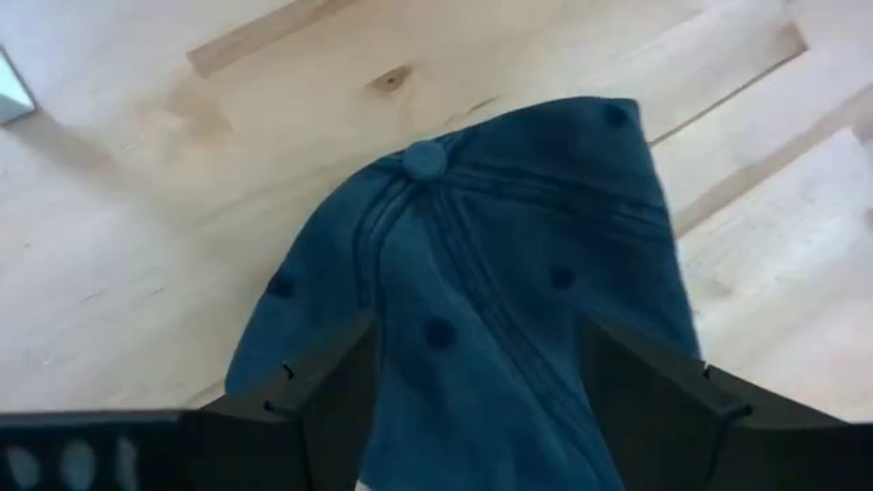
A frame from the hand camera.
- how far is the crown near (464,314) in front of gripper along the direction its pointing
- 5.3cm
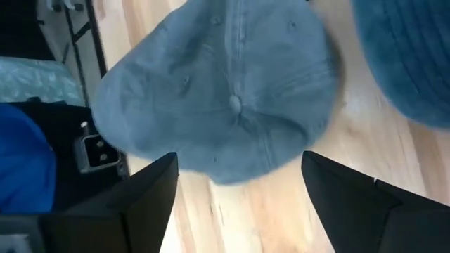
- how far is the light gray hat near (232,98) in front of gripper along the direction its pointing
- 9.8cm
